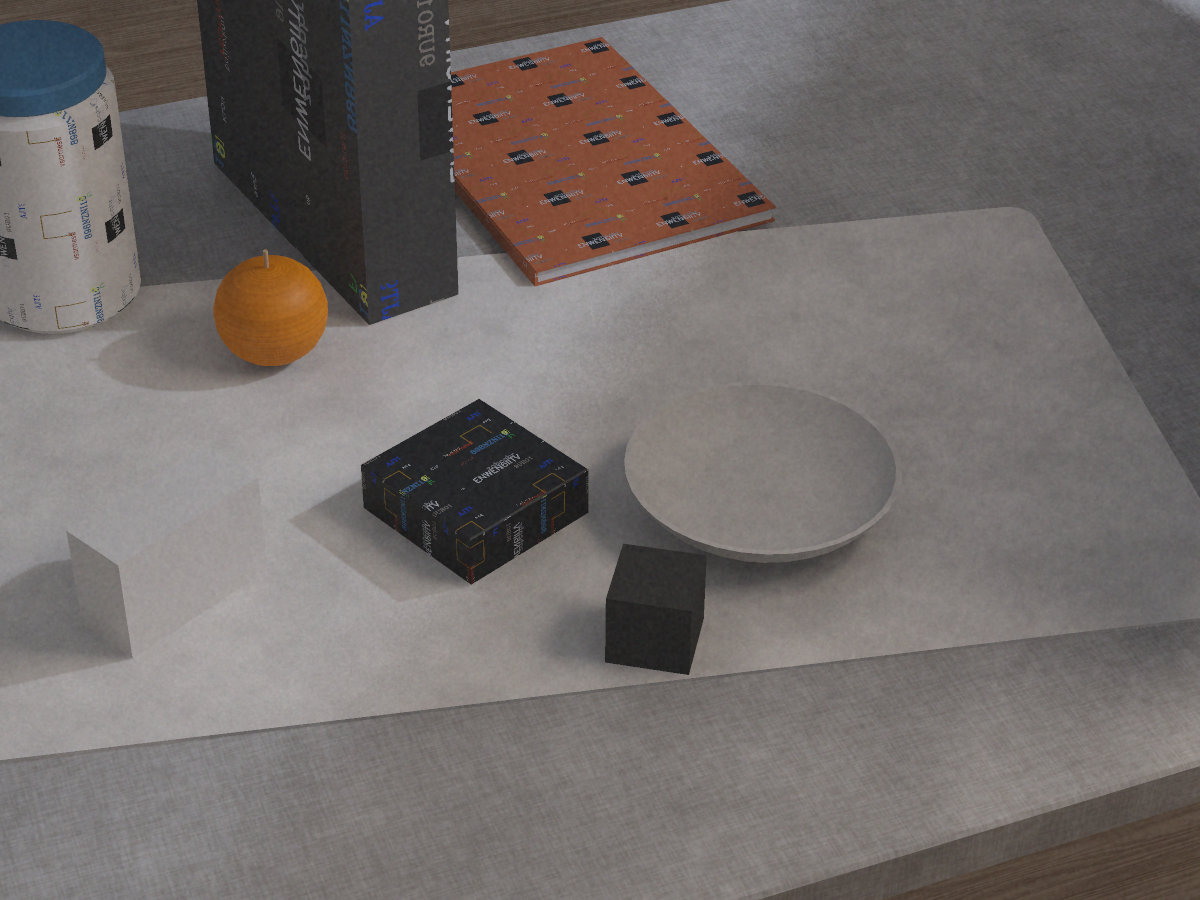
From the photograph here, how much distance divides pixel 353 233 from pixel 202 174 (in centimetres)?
18.9

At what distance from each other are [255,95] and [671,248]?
248mm

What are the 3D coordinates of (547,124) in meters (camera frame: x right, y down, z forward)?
(-0.032, -0.197, 1.462)

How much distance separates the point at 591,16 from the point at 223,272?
184.0 centimetres

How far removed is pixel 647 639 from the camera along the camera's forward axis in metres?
1.091

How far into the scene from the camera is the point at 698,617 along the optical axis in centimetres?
110.6

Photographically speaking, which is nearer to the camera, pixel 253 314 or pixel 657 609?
pixel 657 609

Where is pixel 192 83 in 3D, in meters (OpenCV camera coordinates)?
(-0.502, -0.452, 2.983)

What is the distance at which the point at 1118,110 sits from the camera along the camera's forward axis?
150.4cm

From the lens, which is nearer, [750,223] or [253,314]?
[253,314]

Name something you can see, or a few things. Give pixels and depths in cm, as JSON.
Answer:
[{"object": "cube", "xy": [655, 609], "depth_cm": 107.9}, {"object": "book", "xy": [588, 163], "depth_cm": 142.8}]

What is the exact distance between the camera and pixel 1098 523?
3.890ft

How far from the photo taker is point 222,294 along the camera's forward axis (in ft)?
4.125

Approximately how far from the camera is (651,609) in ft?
3.541

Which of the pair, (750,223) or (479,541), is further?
(750,223)

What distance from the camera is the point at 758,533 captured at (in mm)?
1172

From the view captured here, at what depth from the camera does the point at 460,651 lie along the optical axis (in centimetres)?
111.0

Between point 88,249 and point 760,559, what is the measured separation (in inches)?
15.96
